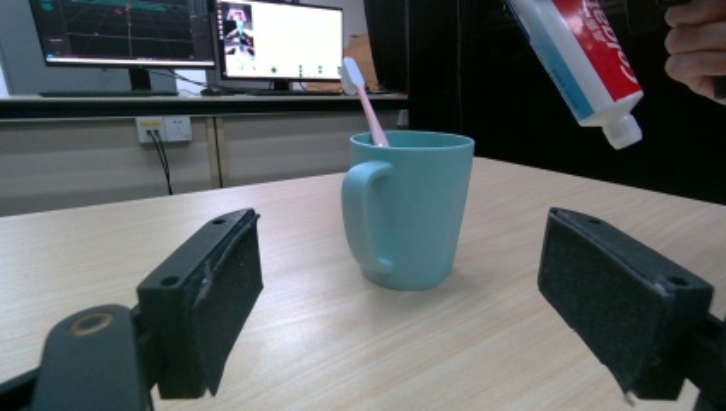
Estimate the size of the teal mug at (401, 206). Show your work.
Actual span ≈ 12.5 cm
Opposite edges: (388, 286), (414, 130)
Span in pixels = √((414 - 388)² + (286 - 130)²) = 158 px
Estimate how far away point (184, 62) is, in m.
1.565
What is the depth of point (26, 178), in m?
1.117
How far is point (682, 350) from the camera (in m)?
0.063
